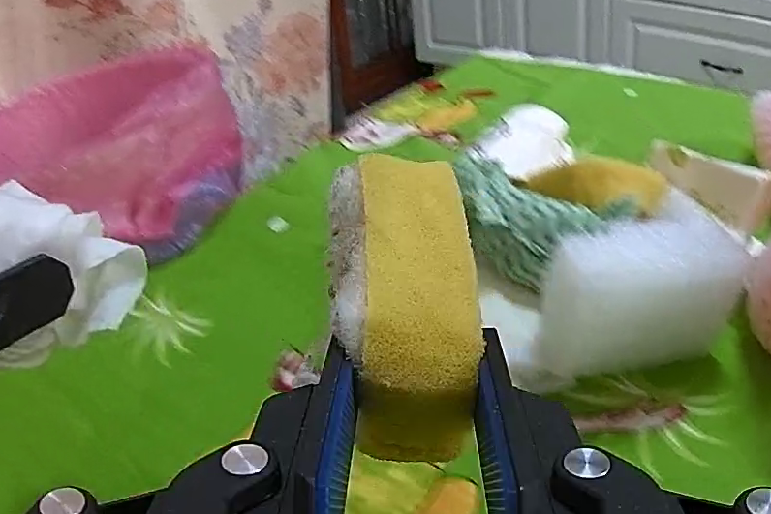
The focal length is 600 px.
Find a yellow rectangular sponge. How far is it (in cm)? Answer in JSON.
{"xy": [413, 298], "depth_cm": 11.3}
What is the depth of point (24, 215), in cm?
13.9
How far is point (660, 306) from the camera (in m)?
0.199
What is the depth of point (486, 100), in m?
0.501
